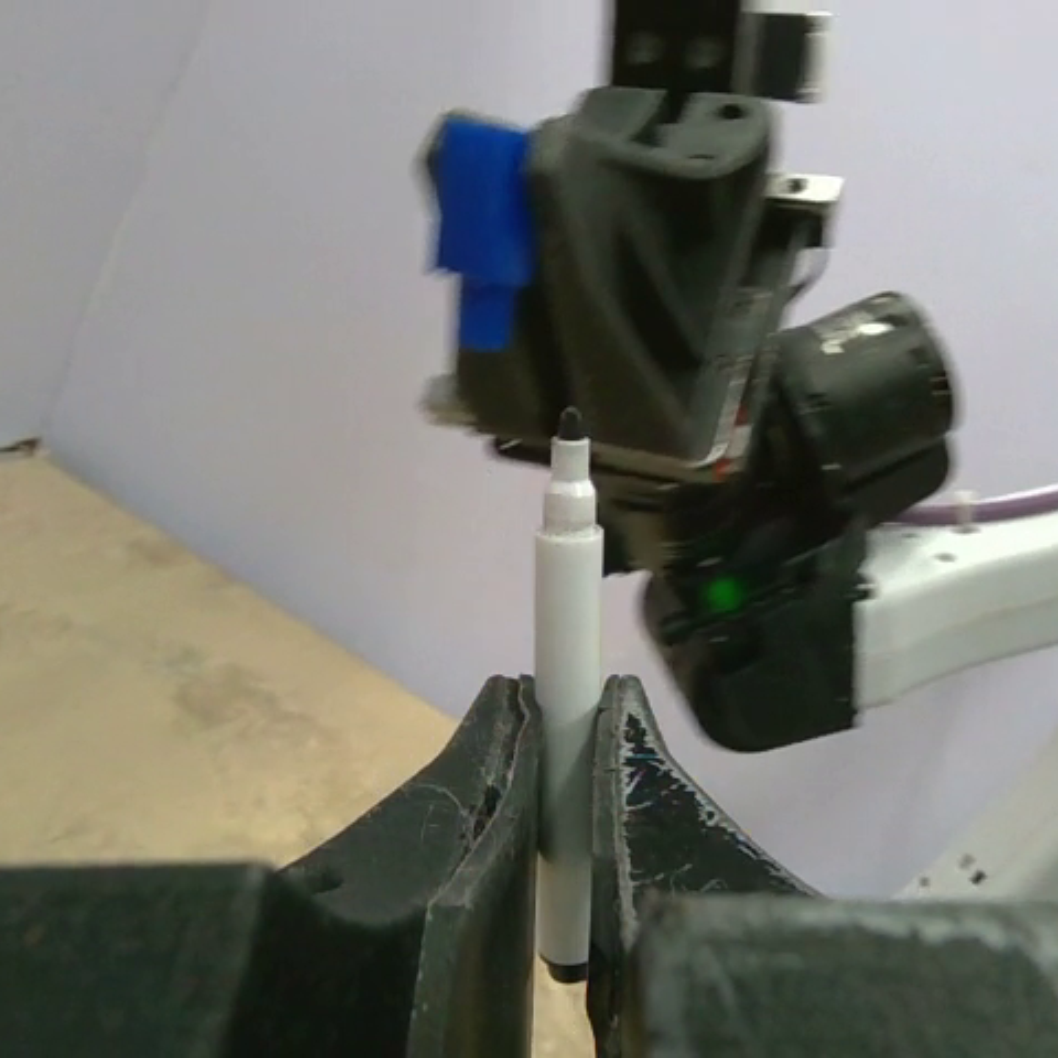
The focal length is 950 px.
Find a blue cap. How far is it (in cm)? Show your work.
Location: (483, 241)
Opposite edges: (481, 121), (487, 348)
Span in pixels = √((487 − 481)² + (348 − 121)²) = 227 px
Actual span ≈ 3.3 cm
Distance = focal length × actual span / span in pixels = 950 × 3.3 / 227 = 13.8 cm
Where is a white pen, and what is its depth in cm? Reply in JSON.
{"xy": [567, 545], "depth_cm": 12.2}
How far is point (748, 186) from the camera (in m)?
0.223
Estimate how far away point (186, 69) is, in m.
0.777
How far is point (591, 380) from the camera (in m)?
0.184
